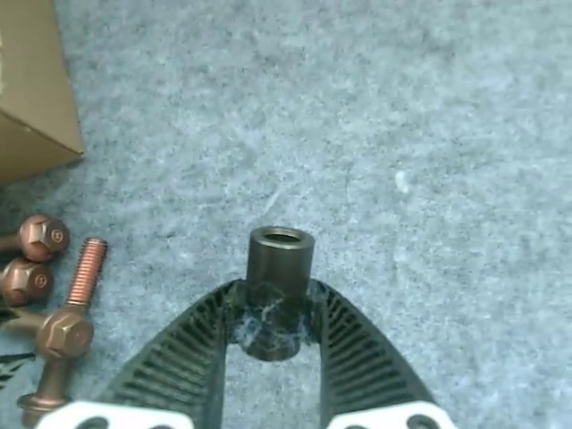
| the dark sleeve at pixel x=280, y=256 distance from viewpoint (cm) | 10.5 |
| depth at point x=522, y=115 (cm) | 16.5 |
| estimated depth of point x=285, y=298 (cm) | 10.8 |
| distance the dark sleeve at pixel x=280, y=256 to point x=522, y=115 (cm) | 12.4 |
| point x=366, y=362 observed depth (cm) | 9.1 |
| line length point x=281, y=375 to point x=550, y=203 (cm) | 12.5 |
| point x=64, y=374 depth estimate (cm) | 16.2 |
